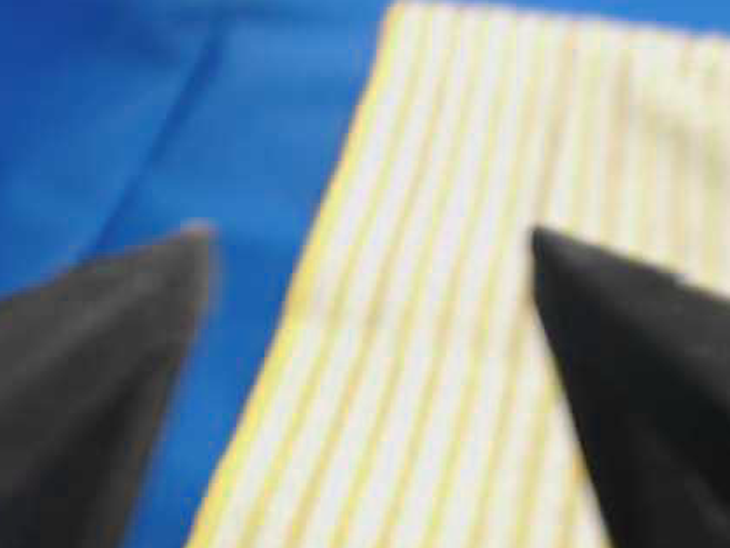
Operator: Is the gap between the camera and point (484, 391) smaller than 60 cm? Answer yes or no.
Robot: Yes.
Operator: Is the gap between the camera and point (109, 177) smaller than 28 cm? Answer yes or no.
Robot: No.
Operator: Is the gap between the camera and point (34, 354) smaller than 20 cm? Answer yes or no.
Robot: Yes.
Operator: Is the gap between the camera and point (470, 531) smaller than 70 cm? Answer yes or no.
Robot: Yes.
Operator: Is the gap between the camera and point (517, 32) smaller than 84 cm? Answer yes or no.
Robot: Yes.
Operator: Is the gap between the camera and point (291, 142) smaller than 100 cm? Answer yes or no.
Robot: Yes.
